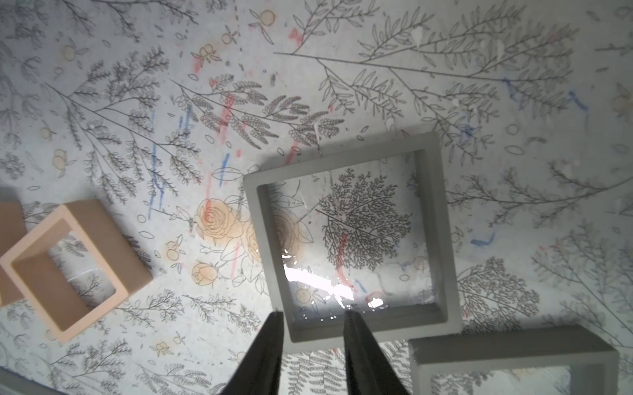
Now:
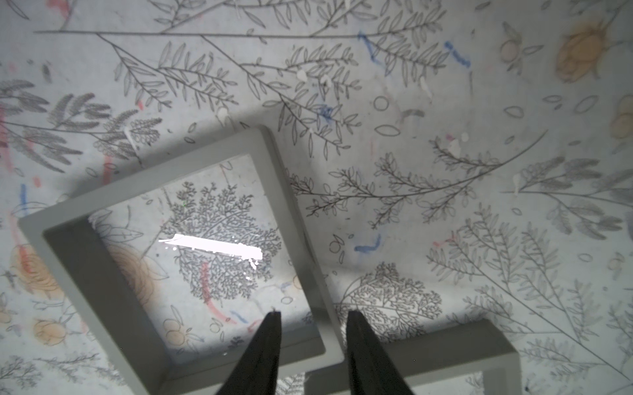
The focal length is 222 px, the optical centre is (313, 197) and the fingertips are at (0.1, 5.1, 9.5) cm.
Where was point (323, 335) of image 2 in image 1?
[449, 306]
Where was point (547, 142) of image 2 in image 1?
out of view
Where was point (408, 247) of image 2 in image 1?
[517, 247]
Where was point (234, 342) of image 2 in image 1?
[351, 308]
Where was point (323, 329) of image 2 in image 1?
[449, 301]
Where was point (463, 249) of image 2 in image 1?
[564, 256]
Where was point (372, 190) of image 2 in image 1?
[494, 195]
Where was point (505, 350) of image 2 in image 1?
[607, 348]
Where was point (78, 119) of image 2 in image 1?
[284, 112]
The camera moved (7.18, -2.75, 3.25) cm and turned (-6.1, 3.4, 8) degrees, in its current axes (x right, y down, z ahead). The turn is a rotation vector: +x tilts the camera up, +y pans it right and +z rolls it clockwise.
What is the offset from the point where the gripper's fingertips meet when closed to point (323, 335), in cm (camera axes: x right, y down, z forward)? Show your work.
Same point in image 1: (449, 306)
Lens distortion: small
Without the rotation = (449, 306) rotated by (6.1, -3.4, -8) degrees = (438, 258)
Shift in x = 438 − 323 = 115 px
Pixels from centre = 438 − 313 = 125 px
Depth = (focal length × move right − pixels from centre × move ahead) ÷ shift = (222 × 7.18 − 125 × 3.25) ÷ 115 = (1593.96 − 406.25) ÷ 115 = 1187.71 ÷ 115 = 10.3 cm
Right of the camera ≈ 0.5 cm
Down from the camera ≈ 6.0 cm
Offset = (right, down, depth) − fingertips = (0.5, 6.0, 10.3) − (0.1, 5.1, 9.5) = (0.4, 0.9, 0.8) cm
Is that point where the fingertips would close? maybe
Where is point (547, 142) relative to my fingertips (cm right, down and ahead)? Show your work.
Same point in image 1: out of view, so can't triangulate
Depth by eye ≈ 10.2 cm
Right of the camera = (x − centre x) × depth ÷ focal length = (547 − 313) × 10.2 ÷ 222 = 10.8 cm
Down from the camera = (y − centre y) × depth ÷ focal length = (142 − 197) × 10.2 ÷ 222 = -2.5 cm
Offset = (right, down, depth) − fingertips = (10.8, -2.5, 10.2) − (0.1, 5.1, 9.5) = (10.7, -7.6, 0.7) cm
Is that point where the fingertips would close? no
